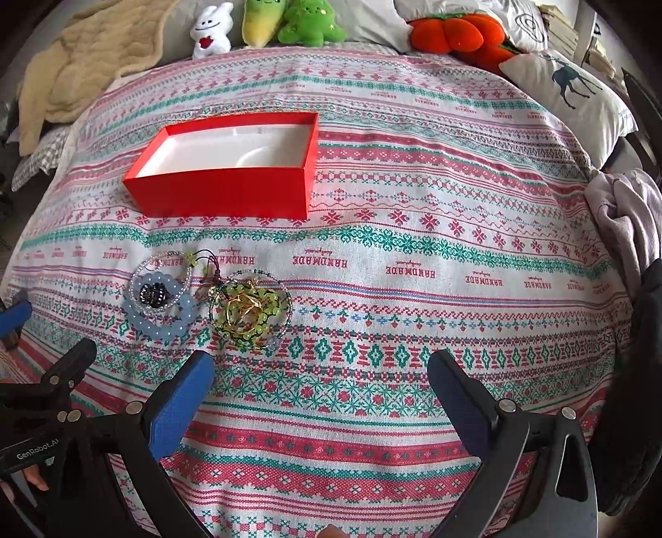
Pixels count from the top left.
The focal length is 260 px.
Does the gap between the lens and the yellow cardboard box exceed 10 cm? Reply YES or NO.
No yellow cardboard box in this image.
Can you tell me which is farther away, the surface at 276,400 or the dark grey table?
No dark grey table visible.
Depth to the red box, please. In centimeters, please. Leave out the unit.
19.4
